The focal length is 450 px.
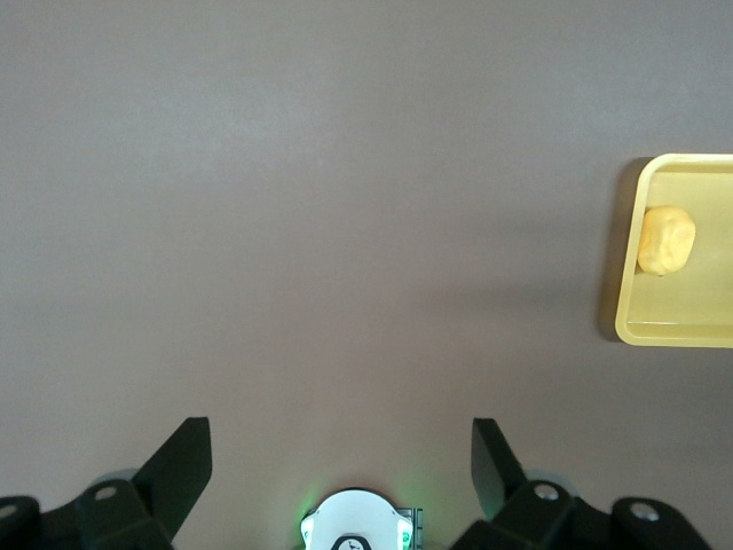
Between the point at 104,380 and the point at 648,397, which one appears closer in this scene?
the point at 648,397

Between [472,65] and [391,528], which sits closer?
[472,65]

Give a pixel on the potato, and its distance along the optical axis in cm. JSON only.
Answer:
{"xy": [667, 240], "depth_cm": 57.5}

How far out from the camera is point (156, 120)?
60.5 centimetres

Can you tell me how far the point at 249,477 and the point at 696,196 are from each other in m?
0.797

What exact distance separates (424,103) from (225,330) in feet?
1.431

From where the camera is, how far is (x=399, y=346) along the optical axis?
667 mm

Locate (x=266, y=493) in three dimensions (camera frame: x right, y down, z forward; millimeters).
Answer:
(-176, 361, 747)

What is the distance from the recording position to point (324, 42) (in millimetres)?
568

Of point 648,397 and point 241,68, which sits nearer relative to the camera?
point 241,68

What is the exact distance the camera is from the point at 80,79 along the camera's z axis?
59.6 centimetres

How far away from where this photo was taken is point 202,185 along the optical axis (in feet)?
2.045

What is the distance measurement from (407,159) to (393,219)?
0.083 meters

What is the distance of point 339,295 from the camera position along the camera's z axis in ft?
2.141

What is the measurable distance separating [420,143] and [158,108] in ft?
1.181

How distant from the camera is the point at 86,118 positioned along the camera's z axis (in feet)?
1.997

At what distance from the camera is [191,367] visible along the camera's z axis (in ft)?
2.283

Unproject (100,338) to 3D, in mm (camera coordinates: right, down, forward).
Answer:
(-424, 92, 693)
